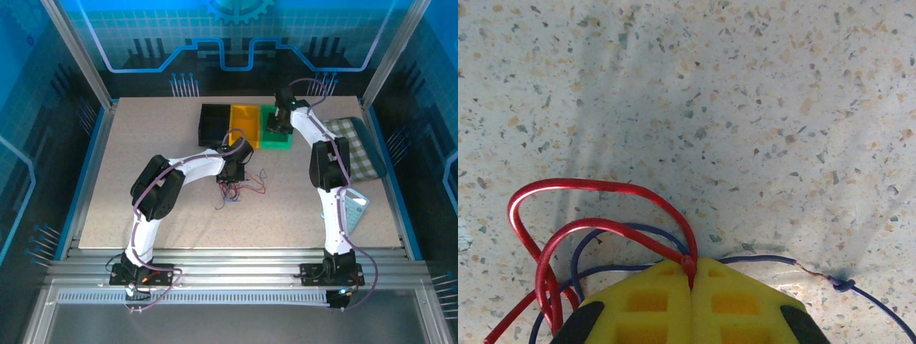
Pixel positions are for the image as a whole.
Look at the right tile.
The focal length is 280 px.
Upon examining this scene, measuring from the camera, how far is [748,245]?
9.5 cm

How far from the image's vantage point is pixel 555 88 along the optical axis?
8.2 cm

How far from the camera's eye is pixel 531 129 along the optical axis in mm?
84

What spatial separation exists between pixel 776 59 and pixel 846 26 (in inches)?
0.95

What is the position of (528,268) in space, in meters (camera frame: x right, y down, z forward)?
(-0.052, 0.031, 0.091)

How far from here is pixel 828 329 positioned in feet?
0.337

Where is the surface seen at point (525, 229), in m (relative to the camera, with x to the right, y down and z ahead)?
(-0.051, 0.018, 0.088)

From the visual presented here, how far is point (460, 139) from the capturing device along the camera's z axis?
8.3 cm

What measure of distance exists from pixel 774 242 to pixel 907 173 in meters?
0.052

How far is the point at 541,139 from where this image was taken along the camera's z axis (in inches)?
3.33

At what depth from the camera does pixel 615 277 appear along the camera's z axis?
0.306 feet

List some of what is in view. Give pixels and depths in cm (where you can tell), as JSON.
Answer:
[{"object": "dark blue cable", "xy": [772, 258]}, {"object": "looped red wire", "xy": [602, 185]}, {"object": "speckled bench", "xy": [744, 108], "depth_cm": 8.8}]

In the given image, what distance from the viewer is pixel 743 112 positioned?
88 mm

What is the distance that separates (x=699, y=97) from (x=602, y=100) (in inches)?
1.17

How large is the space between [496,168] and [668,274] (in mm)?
62
